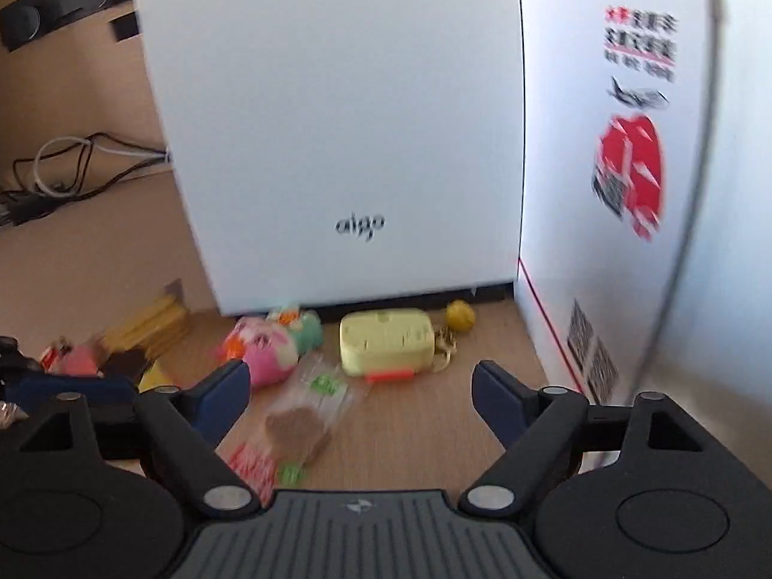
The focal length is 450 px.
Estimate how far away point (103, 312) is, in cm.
38.3
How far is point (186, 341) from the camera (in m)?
0.34
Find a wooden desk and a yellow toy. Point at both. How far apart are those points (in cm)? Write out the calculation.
Wooden desk: at (415, 432), depth ≈ 24.7 cm
Yellow toy: at (385, 339), depth ≈ 27.8 cm
Offset in the image plane ≈ 5.3 cm
Depth offset = 27.8 - 24.7 = 3.1 cm
Distance = √(offset in the image plane² + depth offset²) = √(5.3² + 3.1²) = 6.1 cm
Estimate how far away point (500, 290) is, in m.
0.33
